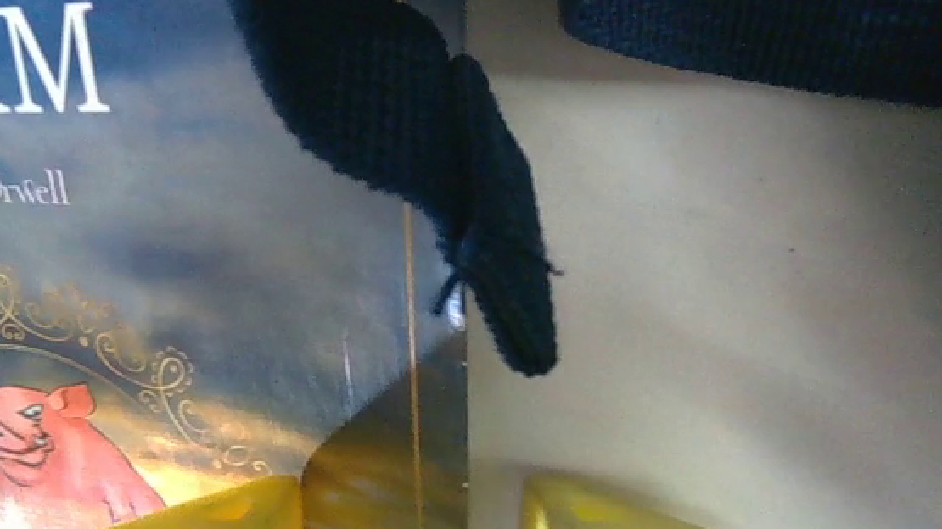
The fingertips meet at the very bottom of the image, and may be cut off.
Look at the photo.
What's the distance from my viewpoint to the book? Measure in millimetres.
Roughly 96 millimetres from the viewpoint.
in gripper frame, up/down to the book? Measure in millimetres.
I'd say 24 millimetres up.
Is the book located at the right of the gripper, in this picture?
No.
